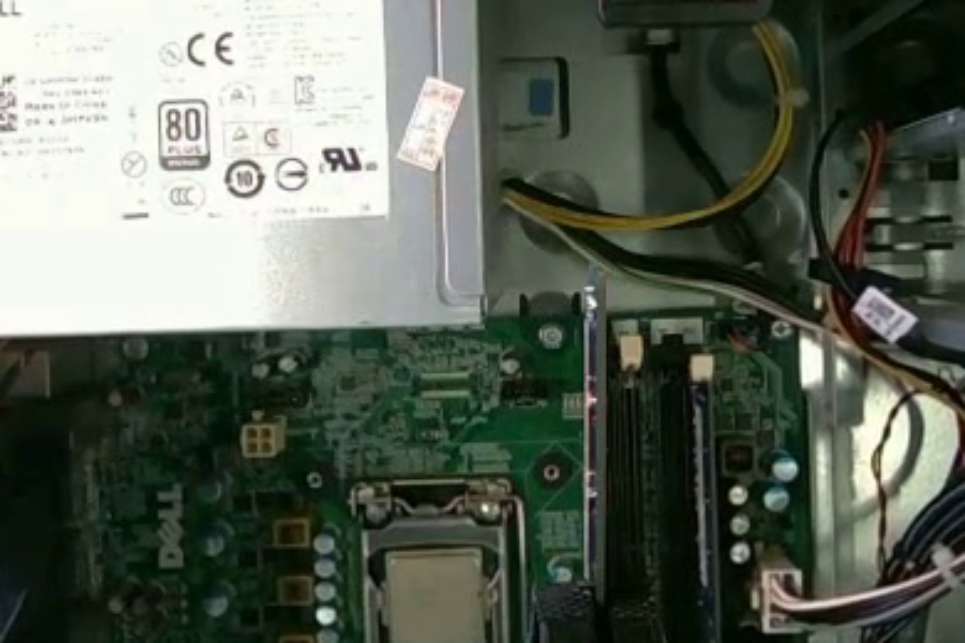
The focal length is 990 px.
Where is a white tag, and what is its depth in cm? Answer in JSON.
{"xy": [436, 105], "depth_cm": 16.9}
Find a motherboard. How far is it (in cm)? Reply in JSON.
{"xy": [322, 515], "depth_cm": 30.8}
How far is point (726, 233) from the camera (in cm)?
31.7
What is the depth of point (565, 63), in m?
0.321
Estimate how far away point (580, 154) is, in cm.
32.0
